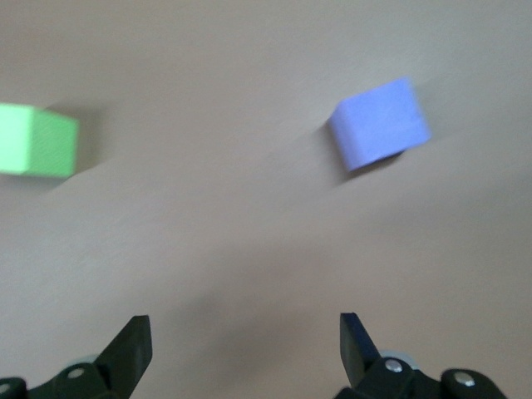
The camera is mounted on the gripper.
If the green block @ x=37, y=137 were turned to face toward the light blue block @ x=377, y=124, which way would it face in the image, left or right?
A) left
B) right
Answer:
B) right
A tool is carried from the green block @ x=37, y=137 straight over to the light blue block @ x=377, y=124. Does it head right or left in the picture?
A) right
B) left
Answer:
A) right
